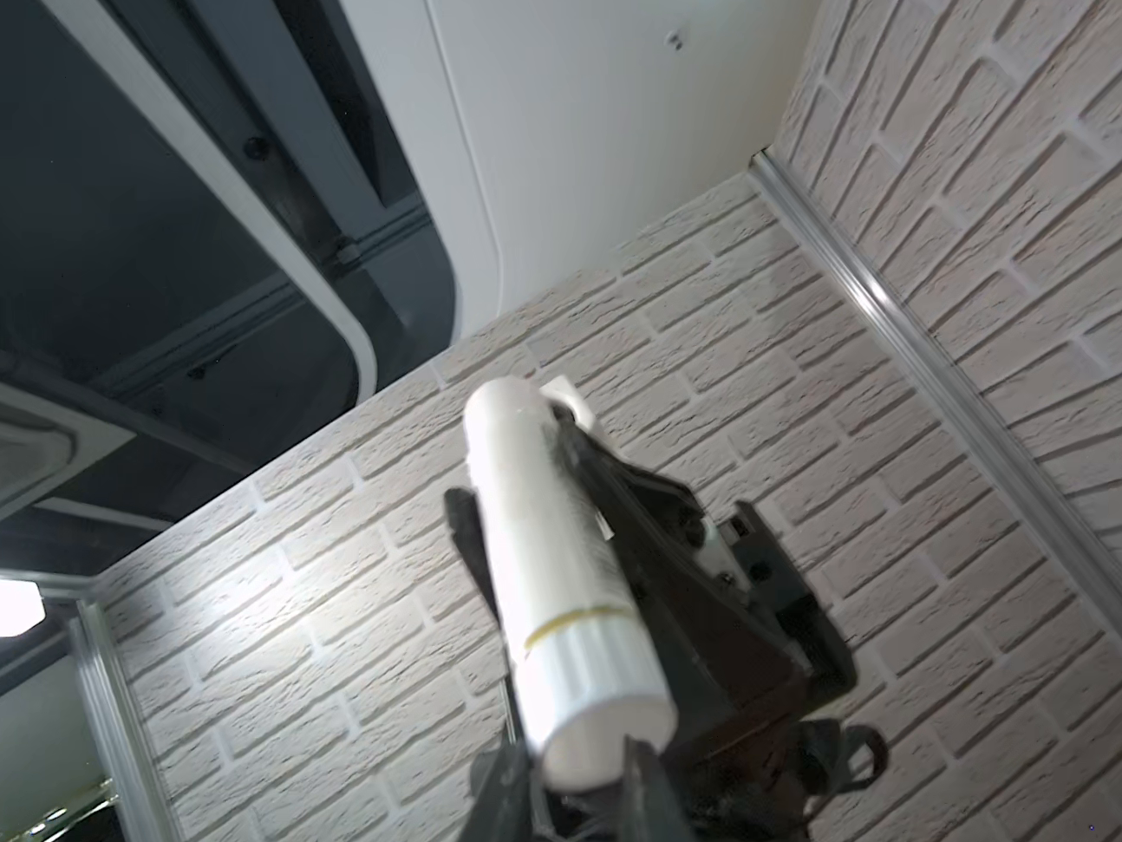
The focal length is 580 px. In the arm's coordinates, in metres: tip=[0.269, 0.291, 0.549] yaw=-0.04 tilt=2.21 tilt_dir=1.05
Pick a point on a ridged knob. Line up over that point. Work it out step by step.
Ridged knob: at (591, 665)
Where the gripper would land: (583, 779)
Error right in the picture ≈ 0.009 m
Error up in the picture ≈ -0.011 m (measured in the arm's xy plane; from this camera angle, the point appears above the landing spot)
Picture right, in the arm's axes = (cos(yaw), sin(yaw)) = (cos(-0.04), sin(-0.04)) = (0.999, -0.040)
Picture up, in the arm's axes = (-sin(yaw), cos(yaw)) = (0.040, 0.999)
Move = error right × picture right + error up × picture up = 0.009 × (0.999, -0.040) + (-0.011) × (0.040, 0.999) = (0.009, -0.011) m
Goal = tip + move = (0.269, 0.291) + (0.009, -0.011) = (0.278, 0.280) m
Distance to move = √(0.009² + (-0.011)²) = 0.014 m
Lined up before the move (within 0.02 m)? 0.014 < 0.02, so yes
